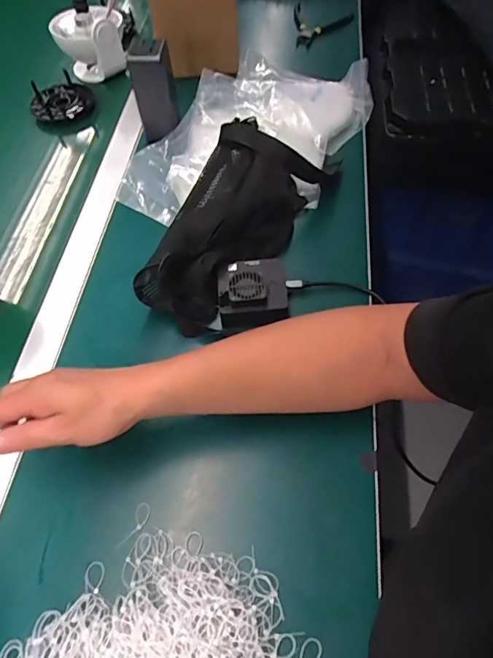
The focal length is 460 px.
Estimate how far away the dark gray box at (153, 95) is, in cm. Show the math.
Edges: (139, 36), (158, 140)
Physical size: about 14.4 cm
Apparent size = sqrt((158 - 139)^2 + (140 - 36)^2) = 106 px
Depth = focal length * physical size / apparent size = 460 * 14.4 / 106 = 62.5 cm
